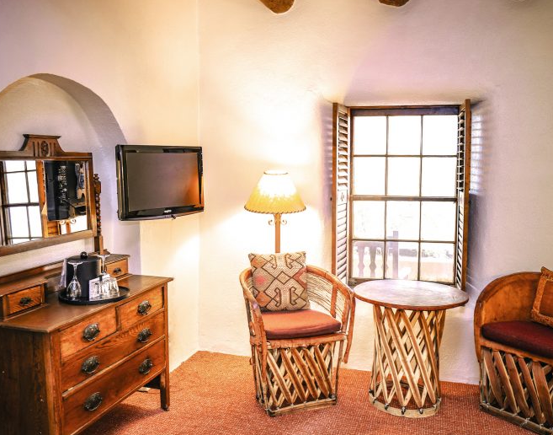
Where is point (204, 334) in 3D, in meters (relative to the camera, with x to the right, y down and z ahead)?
(-0.61, 0.99, 4.68)

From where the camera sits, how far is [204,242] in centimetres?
460

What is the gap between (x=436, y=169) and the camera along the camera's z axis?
168 inches

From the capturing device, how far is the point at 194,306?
461 cm

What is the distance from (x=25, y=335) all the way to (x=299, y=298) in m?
1.86

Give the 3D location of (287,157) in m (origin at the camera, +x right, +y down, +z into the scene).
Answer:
(0.09, -0.48, 4.35)

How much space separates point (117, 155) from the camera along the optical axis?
335cm

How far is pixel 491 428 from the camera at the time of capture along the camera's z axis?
3345 mm

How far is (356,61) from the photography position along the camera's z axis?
4.13 m

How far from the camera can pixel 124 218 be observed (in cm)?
340

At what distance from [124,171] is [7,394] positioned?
55.2 inches

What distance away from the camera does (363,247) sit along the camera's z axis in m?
4.42

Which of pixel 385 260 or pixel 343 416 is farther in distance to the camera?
pixel 385 260

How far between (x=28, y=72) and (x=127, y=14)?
1010 millimetres

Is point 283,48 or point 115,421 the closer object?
point 115,421

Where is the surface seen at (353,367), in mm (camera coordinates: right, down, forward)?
(609, 1182, 4331)

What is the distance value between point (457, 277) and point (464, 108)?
1229 millimetres

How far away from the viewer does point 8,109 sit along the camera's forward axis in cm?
284

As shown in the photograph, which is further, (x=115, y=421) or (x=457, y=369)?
(x=457, y=369)

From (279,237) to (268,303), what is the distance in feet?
2.00

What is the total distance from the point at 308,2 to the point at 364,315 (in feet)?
7.99
